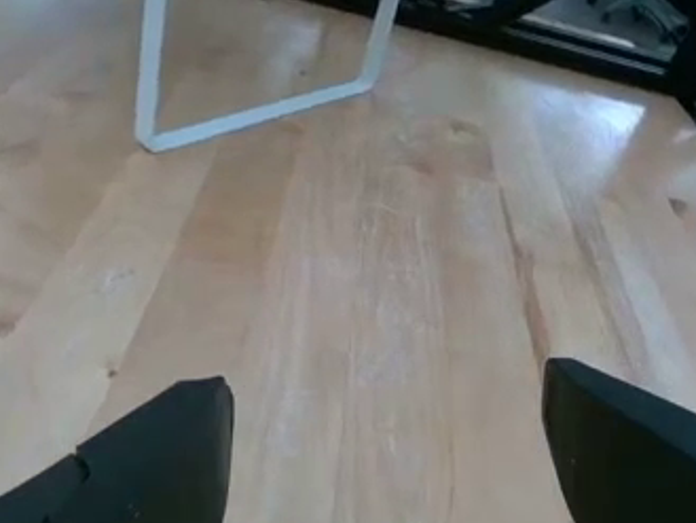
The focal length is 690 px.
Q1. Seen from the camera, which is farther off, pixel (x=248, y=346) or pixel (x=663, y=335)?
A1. Pixel (x=663, y=335).

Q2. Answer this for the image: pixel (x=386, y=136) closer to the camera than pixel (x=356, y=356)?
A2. No.

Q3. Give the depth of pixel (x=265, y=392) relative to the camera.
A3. 288 mm.

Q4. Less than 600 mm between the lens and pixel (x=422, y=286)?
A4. Yes.

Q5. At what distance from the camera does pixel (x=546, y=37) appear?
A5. 740 mm.

